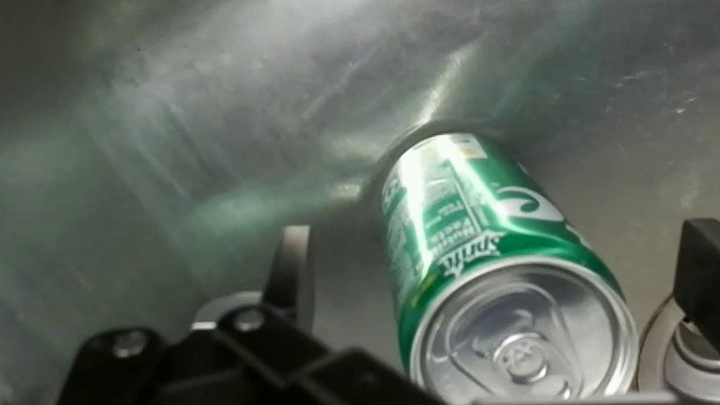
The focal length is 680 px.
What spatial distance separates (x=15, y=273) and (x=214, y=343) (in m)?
0.071

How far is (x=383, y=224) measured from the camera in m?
0.236

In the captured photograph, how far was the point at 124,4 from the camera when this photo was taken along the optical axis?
0.218m

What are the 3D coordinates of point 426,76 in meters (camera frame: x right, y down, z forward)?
(0.024, -0.045, 0.241)

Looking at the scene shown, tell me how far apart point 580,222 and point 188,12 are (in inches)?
6.51

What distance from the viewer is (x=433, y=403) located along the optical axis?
0.284 ft

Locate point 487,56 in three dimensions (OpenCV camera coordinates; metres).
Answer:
(0.046, -0.052, 0.239)

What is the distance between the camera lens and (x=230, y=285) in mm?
257

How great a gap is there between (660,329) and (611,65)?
0.390 ft

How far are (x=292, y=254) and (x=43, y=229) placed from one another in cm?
7.3

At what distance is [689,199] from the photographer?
262mm

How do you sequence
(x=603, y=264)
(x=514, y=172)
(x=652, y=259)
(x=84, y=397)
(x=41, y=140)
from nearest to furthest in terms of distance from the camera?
1. (x=84, y=397)
2. (x=603, y=264)
3. (x=41, y=140)
4. (x=514, y=172)
5. (x=652, y=259)

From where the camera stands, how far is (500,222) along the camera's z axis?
0.560 ft

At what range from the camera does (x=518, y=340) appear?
0.536 feet

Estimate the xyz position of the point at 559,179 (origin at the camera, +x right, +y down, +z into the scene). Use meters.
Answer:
(0.076, -0.009, 0.257)

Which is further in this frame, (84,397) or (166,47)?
(166,47)

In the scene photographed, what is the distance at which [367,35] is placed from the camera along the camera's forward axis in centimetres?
23.5

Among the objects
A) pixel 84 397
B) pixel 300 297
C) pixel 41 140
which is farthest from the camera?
pixel 41 140

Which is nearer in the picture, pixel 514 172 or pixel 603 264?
pixel 603 264

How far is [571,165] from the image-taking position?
255 millimetres

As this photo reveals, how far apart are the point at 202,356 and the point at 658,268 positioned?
8.58 inches

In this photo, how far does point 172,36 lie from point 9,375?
12.4 centimetres

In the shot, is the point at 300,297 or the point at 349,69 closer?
the point at 300,297
